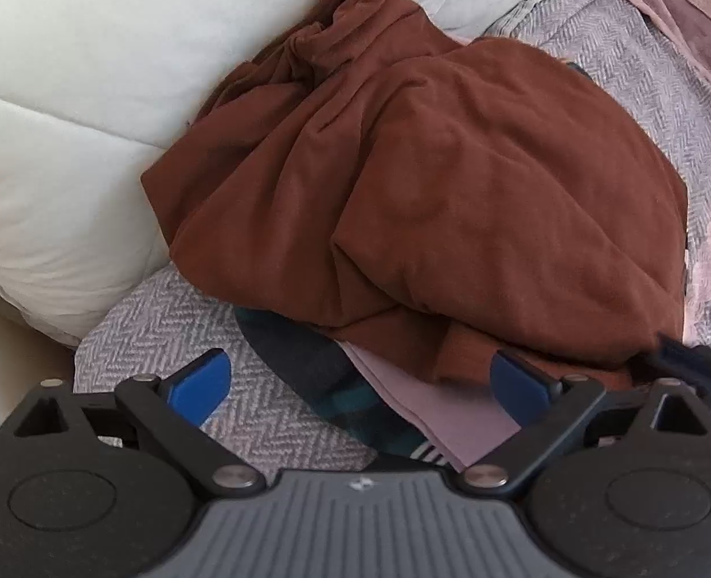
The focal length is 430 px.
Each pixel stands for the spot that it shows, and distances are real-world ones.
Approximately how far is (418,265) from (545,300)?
0.060m

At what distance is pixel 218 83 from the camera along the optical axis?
8.88 inches

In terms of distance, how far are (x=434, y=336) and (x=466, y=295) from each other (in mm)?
28

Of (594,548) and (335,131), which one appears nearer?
(594,548)

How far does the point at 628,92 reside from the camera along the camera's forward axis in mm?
334

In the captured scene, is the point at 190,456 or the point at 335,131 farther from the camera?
the point at 335,131

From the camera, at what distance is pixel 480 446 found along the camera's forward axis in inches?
7.29

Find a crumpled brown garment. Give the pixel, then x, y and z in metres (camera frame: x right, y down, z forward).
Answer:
[431,184], at (0.034, -0.047, 0.186)

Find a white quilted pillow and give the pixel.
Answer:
(87, 58)

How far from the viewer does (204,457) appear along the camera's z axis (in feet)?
0.224

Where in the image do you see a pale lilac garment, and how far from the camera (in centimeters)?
(431, 408), 19.2 centimeters

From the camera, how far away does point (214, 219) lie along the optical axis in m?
0.208

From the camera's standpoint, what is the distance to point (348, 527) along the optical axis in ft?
0.175

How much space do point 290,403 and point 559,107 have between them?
0.784 feet

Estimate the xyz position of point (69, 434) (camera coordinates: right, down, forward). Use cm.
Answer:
(-5.6, 2.9, 6.6)

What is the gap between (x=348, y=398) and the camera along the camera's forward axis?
8.35 inches

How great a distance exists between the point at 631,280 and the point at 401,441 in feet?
0.468

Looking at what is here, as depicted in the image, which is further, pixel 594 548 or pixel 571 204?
pixel 571 204

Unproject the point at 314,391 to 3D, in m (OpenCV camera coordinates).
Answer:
(-0.021, 0.053, 0.218)

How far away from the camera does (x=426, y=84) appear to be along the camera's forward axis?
199 mm
